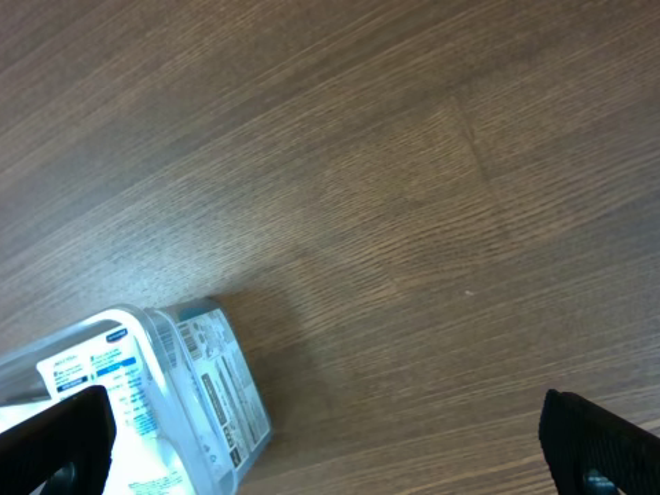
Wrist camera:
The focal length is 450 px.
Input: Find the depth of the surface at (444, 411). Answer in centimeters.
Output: 28 centimeters
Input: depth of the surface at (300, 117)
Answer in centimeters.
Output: 29 centimeters
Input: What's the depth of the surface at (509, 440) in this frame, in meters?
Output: 0.27 meters
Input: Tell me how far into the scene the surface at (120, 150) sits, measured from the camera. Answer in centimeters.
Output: 33 centimeters
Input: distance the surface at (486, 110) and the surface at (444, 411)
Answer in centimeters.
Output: 19 centimeters
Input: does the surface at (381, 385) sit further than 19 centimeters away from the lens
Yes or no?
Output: yes
